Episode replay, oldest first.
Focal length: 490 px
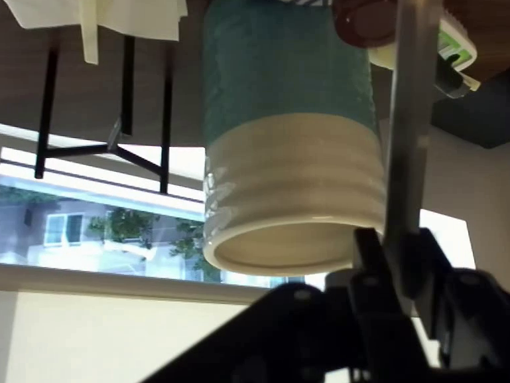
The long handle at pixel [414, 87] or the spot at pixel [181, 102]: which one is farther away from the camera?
the spot at pixel [181, 102]
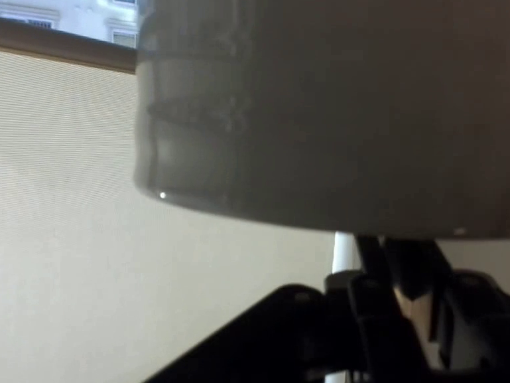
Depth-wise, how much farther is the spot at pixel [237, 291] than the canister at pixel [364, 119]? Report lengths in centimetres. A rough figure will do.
95 cm
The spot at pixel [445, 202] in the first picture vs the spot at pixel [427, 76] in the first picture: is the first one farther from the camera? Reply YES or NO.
YES
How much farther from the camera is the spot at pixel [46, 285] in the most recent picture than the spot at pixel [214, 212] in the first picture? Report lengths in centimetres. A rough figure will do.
41 cm
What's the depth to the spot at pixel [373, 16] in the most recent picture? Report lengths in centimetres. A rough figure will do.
9 cm
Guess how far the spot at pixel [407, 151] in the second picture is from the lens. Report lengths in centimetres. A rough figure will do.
9 cm
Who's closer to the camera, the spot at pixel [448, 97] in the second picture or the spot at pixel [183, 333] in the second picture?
the spot at pixel [448, 97] in the second picture
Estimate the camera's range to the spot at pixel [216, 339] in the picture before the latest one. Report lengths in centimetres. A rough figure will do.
10 cm
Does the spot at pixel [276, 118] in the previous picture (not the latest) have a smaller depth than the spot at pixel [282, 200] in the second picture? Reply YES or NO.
NO
